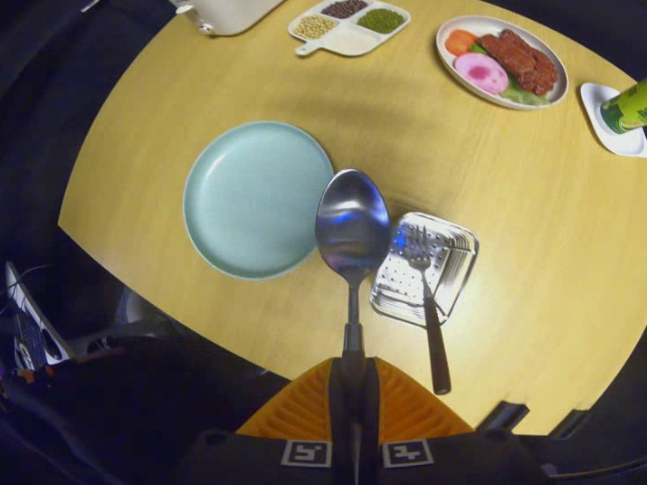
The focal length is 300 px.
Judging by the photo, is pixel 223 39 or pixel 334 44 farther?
pixel 223 39

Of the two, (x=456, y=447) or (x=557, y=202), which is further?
(x=557, y=202)

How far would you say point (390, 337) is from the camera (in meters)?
0.325

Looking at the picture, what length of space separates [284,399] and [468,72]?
0.431m

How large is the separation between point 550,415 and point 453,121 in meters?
0.504

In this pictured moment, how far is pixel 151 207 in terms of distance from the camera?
40.1 centimetres

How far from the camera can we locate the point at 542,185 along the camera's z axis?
286 millimetres

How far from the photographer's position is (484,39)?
27.6 cm

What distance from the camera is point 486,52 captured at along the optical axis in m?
0.283

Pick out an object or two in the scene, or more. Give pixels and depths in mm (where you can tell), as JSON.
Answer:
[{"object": "round wooden counter", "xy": [550, 271], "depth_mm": 282}, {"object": "shiny metal spoon", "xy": [353, 226]}, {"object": "square wire cutlery holder", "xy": [462, 256]}, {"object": "black handle", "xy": [428, 297]}, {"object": "round pale blue plate", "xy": [256, 198], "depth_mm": 359}]

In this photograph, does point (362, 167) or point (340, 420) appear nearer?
point (340, 420)

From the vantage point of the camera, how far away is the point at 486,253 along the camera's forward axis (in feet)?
0.994

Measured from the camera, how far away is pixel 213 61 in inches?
15.48

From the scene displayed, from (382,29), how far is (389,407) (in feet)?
1.603

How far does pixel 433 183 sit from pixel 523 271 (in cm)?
16.2

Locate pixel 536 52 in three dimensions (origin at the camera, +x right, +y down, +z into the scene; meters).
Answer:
(0.291, -0.320, 0.252)

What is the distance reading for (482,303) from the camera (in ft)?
0.989

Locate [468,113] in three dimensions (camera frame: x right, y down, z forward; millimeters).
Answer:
(178, -190, 310)
